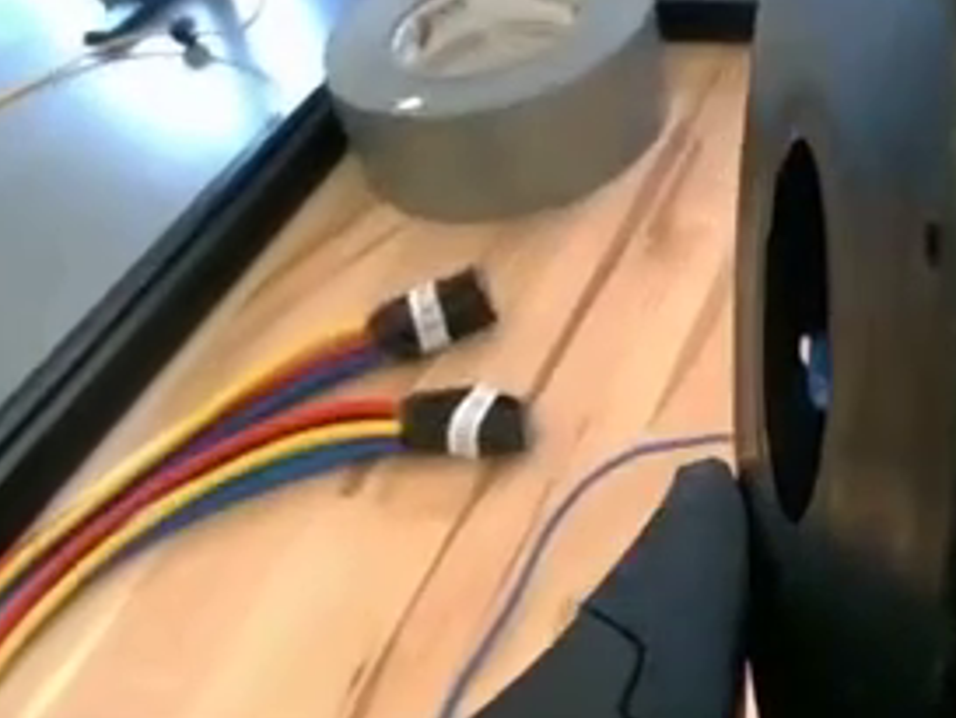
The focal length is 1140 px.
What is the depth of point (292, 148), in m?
0.481
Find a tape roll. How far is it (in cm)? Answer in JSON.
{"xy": [495, 50], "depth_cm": 46.0}
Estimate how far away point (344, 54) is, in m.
0.460
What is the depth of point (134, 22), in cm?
260.9
